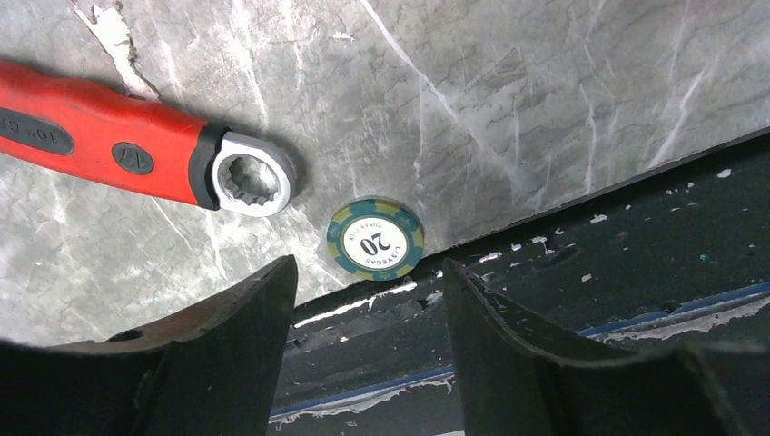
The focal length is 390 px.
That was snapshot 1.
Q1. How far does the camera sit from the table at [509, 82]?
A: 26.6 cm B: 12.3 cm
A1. B

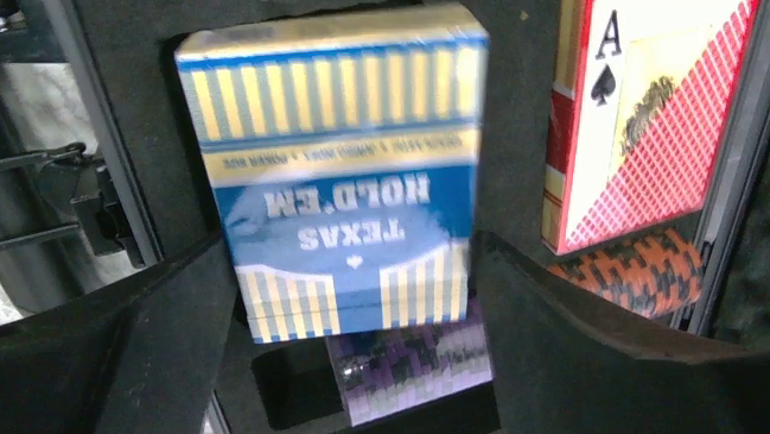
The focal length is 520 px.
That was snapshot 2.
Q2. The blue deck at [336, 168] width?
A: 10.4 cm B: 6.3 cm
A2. B

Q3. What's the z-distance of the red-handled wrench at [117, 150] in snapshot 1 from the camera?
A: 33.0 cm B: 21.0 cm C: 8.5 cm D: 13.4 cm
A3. D

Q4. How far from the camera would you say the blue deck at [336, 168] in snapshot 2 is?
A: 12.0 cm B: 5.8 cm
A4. A

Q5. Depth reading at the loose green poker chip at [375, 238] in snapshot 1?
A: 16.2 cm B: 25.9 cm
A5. A

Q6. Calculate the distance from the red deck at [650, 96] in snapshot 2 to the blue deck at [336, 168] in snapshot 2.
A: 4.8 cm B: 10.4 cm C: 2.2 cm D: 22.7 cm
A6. B

